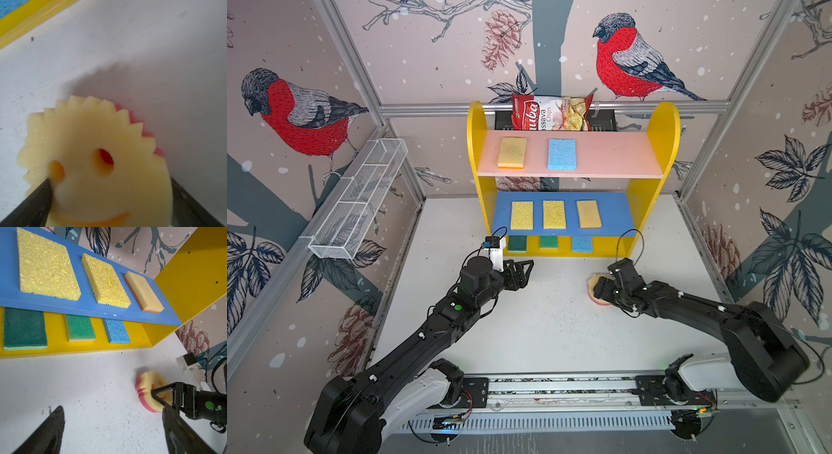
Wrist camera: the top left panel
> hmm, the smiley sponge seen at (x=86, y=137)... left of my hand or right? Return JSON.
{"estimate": "left"}
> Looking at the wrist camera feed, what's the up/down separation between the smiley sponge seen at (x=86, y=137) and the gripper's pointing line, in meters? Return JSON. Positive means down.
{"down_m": -0.04}
